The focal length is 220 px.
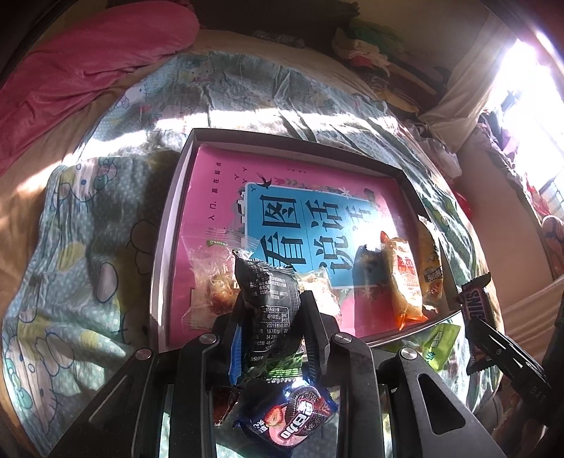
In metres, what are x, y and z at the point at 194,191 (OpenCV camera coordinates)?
(-0.079, -0.047, 0.193)

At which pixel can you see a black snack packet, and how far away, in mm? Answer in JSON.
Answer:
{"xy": [266, 299], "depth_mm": 95}

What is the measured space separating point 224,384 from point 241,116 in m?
0.339

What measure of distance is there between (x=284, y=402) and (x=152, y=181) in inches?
8.48

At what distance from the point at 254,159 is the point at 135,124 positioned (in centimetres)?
19.0

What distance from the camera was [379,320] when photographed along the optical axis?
0.179 metres

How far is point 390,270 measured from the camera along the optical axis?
18.9 centimetres

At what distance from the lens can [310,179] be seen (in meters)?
0.249

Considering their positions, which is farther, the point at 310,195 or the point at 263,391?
the point at 310,195

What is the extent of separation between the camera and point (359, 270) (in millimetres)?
201

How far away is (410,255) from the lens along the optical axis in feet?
0.655

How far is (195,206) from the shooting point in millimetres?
187

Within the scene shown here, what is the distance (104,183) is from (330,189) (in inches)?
9.83

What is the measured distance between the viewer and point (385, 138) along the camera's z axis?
0.451 m

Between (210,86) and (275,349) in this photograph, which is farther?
(210,86)

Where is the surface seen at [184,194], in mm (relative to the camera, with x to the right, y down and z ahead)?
(-87, -44, 186)

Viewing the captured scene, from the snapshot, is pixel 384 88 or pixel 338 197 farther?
pixel 384 88

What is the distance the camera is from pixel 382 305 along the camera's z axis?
0.188 meters

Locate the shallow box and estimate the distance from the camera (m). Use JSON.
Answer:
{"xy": [169, 225], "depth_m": 0.156}
